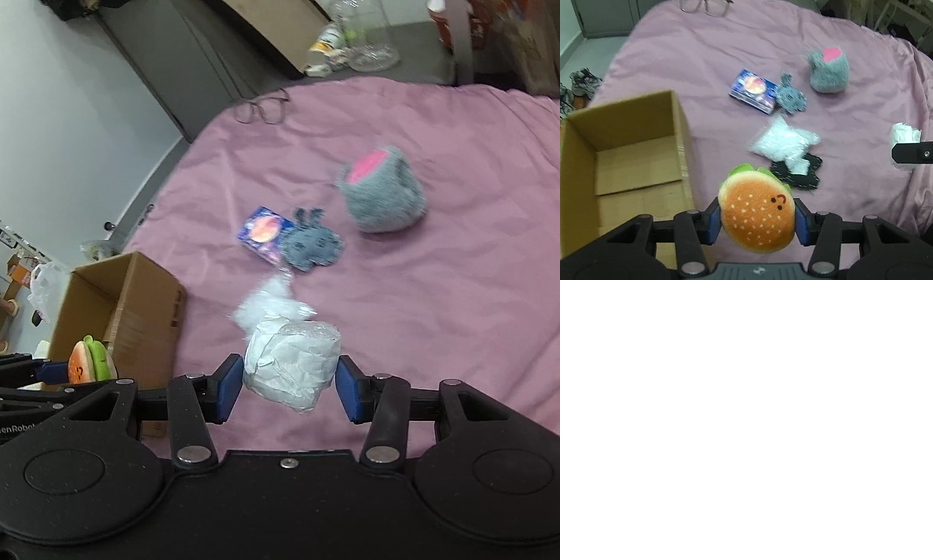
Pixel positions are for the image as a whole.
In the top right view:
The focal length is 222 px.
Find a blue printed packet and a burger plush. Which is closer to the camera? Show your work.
Blue printed packet: at (753, 91), depth ≈ 33.7 cm
Burger plush: at (757, 210), depth ≈ 11.9 cm
Compare the depths: 11.9 < 33.7
Closer: burger plush
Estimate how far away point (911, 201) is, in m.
0.277
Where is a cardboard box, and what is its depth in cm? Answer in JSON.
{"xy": [582, 142], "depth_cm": 23.0}
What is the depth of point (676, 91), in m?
0.342
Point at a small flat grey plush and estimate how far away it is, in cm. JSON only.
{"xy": [789, 94], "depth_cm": 33.9}
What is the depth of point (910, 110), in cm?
39.8
